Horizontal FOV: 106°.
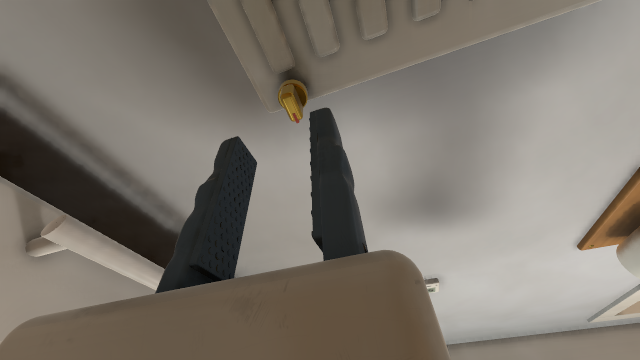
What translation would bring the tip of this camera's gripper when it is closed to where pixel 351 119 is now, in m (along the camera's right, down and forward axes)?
(0.043, -0.050, 0.178)

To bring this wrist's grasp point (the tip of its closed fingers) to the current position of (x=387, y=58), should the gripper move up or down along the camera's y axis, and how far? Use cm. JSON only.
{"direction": "up", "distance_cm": 6.0}

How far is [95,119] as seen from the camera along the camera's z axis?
0.298 meters

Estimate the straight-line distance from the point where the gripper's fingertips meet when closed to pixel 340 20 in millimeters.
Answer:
82

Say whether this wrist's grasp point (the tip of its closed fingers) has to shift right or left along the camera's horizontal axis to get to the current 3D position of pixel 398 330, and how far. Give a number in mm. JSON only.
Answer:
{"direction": "right", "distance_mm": 17}

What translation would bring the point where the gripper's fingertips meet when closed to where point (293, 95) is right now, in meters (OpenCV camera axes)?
(-0.015, -0.028, 0.028)

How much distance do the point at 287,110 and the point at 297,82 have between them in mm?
24

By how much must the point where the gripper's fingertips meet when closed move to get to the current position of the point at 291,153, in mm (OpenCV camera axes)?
(-38, -10, 212)

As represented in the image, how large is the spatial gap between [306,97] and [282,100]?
2.3 centimetres

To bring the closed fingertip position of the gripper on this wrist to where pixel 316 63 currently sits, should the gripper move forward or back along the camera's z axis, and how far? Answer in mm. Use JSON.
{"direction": "forward", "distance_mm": 43}

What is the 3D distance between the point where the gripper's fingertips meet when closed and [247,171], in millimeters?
44

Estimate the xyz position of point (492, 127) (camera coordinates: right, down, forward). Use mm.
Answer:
(235, -71, 328)

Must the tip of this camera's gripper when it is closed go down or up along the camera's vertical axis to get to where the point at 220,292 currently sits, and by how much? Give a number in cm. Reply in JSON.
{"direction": "down", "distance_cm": 5.6}

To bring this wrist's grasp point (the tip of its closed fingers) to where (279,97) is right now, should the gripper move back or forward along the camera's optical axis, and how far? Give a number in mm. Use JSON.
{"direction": "forward", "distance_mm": 43}

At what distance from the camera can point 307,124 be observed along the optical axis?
1.030 ft

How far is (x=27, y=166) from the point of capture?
1.130ft

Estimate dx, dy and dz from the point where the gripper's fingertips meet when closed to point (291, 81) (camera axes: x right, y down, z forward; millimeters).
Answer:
(-18, -42, 39)

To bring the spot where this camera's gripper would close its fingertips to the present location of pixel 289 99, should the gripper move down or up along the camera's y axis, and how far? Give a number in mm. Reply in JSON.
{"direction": "up", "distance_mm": 25}

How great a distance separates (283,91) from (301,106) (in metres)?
0.018

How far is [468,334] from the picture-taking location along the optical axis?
3.655 feet
